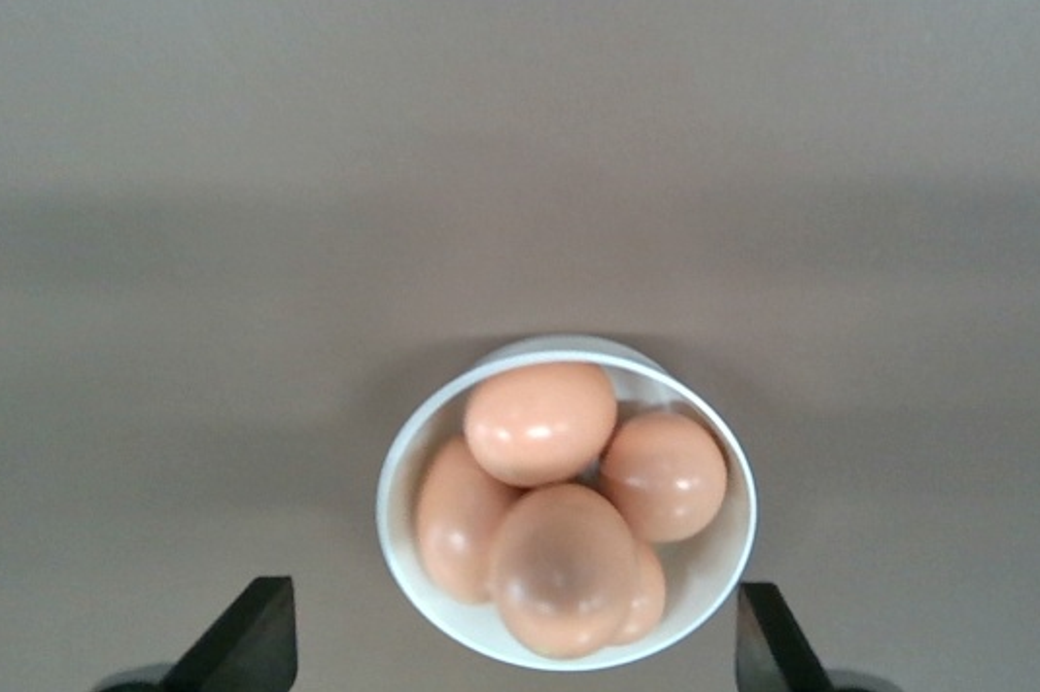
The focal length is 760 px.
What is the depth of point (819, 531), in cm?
29.1
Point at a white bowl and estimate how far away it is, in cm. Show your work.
Position in the image: (696, 580)
Edge pixels: (443, 633), (687, 389)
Size in pixels = sqrt((687 - 443)^2 + (633 - 389)^2) = 345 px
Real size: about 11.7 cm
Distance = focal length * real size / size in pixels = 760 * 11.7 / 345 = 25.8 cm
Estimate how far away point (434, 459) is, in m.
0.253
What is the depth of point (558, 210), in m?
0.249
